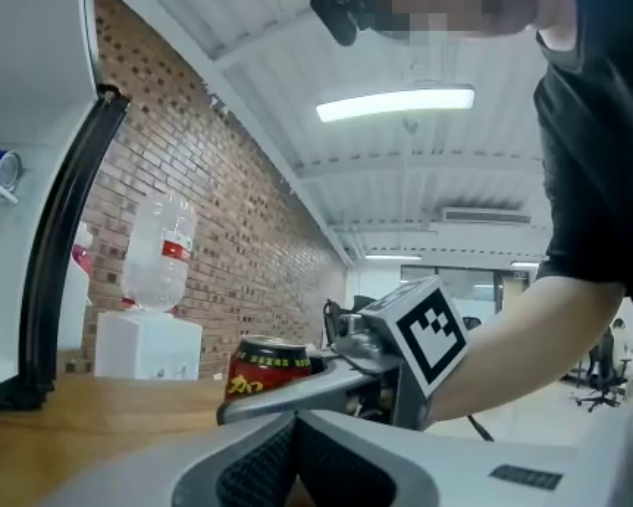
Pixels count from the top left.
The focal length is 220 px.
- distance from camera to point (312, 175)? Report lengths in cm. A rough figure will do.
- 292 centimeters
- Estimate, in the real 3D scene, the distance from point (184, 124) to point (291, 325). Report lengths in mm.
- 2297 millimeters
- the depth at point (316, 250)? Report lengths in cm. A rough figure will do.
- 356 centimeters
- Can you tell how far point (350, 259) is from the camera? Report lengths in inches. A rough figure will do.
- 204 inches
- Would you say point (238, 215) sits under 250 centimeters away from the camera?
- Yes
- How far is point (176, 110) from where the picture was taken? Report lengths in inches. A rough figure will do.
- 46 inches
